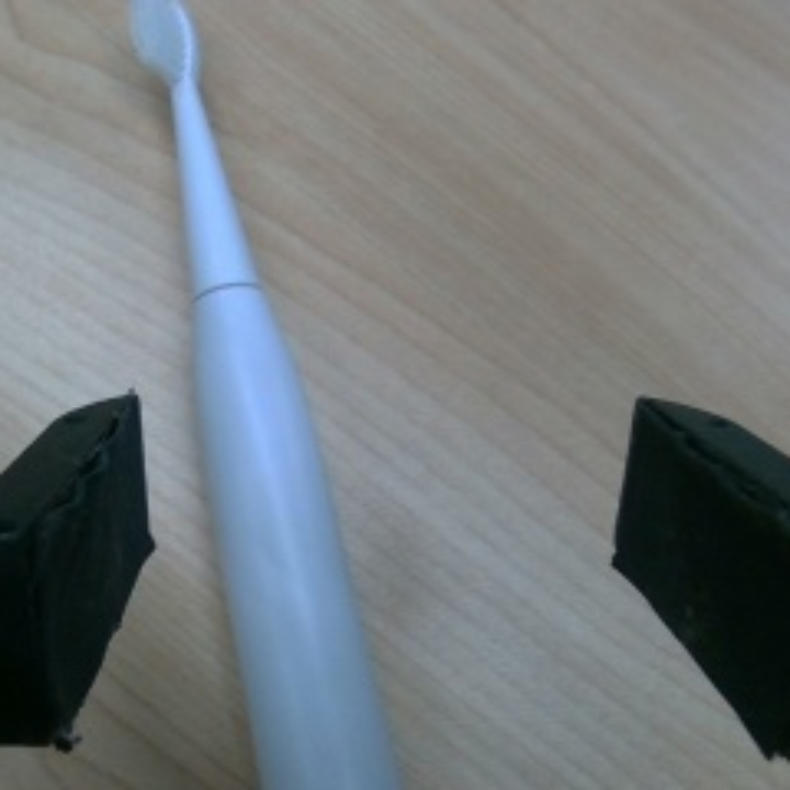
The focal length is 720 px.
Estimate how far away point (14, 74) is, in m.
0.179
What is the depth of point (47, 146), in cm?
17.5
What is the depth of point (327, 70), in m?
0.193
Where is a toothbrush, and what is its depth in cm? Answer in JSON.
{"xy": [301, 640], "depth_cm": 13.3}
